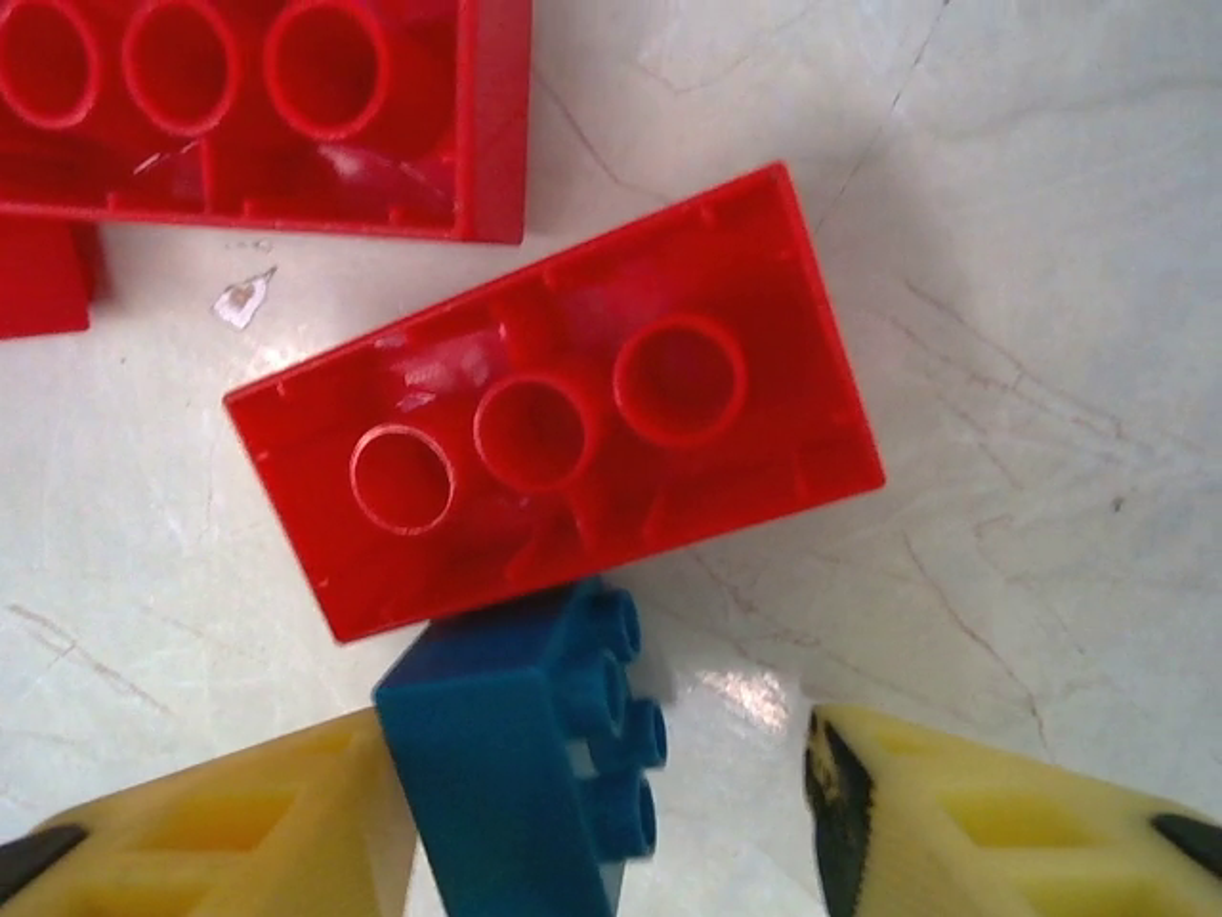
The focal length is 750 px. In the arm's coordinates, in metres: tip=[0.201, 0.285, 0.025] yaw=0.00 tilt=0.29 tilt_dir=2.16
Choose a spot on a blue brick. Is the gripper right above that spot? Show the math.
Blue brick: at (518, 767)
Spot straight below the gripper: (614, 744)
Gap right in the image ≈ -0.007 m
Gap up in the image ≈ 0.007 m (measured in the arm's xy plane; from this camera angle, the point appears below the landing spot)
Image right, in the arm's axes = (cos(yaw), sin(yaw)) = (cos(0.00), sin(0.00)) = (1.000, 0.000)
Image up, in the arm's axes = (-sin(yaw), cos(yaw)) = (0.000, 1.000)
Move = gap right · image right + gap up · image up = -0.007 · (1.000, 0.000) + 0.007 · (0.000, 1.000) = (-0.007, 0.007) m
Goal = tip + move = (0.201, 0.285) + (-0.007, 0.007) = (0.194, 0.292) m
Distance to move = √((-0.007)² + 0.007²) = 0.010 m
Lined up (within 0.02 m)? 0.010 < 0.02, so yes
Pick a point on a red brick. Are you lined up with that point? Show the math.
Red brick: at (556, 430)
Spot straight below the gripper: (614, 744)
Gap right in the image ≈ -0.006 m
Gap up in the image ≈ 0.040 m
Image right, in the arm's axes = (cos(yaw), sin(yaw)) = (cos(0.00), sin(0.00)) = (1.000, 0.000)
Image up, in the arm's axes = (-sin(yaw), cos(yaw)) = (0.000, 1.000)
Move = gap right · image right + gap up · image up = -0.006 · (1.000, 0.000) + 0.040 · (0.000, 1.000) = (-0.006, 0.040) m
Goal = tip + move = (0.201, 0.285) + (-0.006, 0.040) = (0.195, 0.325) m
Distance to move = √((-0.006)² + 0.040²) = 0.040 m
Lined up (within 0.02 m)? 0.040 ≥ 0.02, so no
